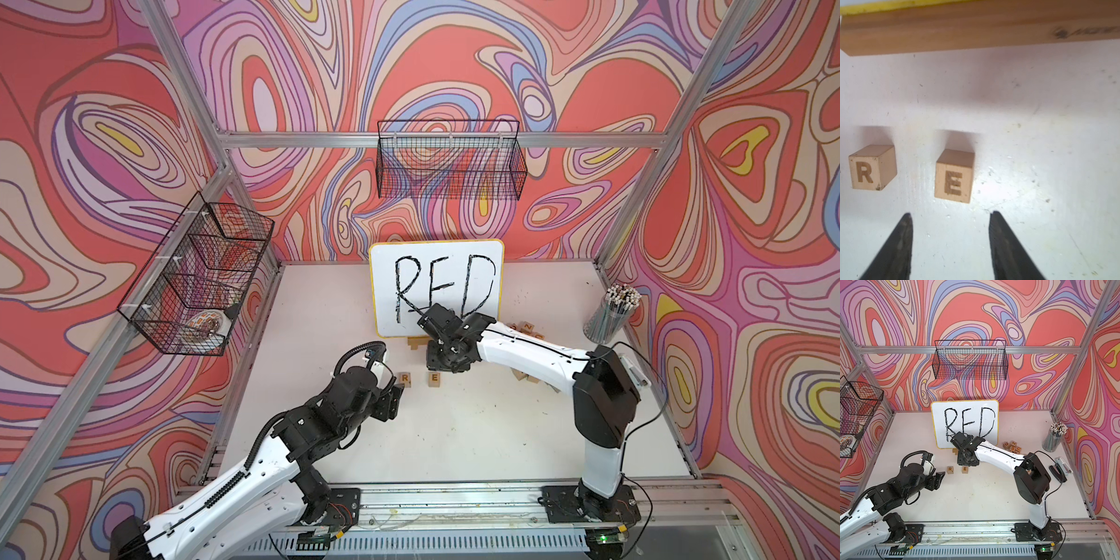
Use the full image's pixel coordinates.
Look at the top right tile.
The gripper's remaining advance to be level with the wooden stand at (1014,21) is 1.9 inches.
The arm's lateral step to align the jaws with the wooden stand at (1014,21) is 1.2 inches to the right.
